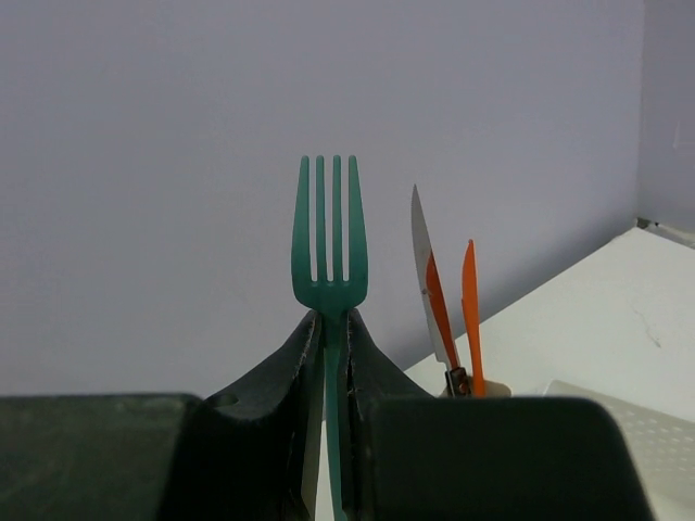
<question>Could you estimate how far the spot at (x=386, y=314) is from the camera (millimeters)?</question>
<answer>455 millimeters</answer>
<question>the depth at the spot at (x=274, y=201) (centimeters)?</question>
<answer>35.5 centimeters</answer>
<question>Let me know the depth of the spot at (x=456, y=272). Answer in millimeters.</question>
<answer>467 millimeters</answer>
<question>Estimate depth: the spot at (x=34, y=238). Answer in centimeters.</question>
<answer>30.1 centimeters</answer>
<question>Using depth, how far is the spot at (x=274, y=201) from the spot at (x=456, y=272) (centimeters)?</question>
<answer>22.0 centimeters</answer>
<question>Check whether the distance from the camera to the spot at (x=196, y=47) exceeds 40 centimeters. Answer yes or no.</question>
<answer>No</answer>
